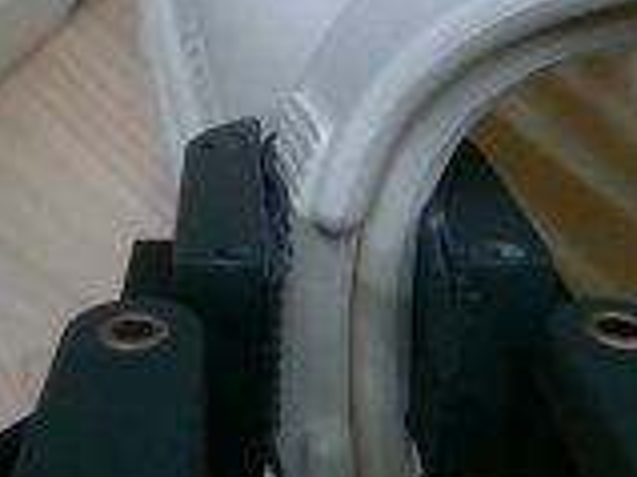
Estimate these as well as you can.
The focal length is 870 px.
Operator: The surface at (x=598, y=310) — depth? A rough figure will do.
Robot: ~76 millimetres
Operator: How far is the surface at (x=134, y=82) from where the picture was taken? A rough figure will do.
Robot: ~221 millimetres
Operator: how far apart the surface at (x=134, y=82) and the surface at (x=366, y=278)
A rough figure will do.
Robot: ~152 millimetres
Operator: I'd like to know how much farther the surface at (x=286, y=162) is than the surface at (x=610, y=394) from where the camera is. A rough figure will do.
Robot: ~23 millimetres
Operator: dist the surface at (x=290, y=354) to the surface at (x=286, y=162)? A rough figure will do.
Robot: ~19 millimetres
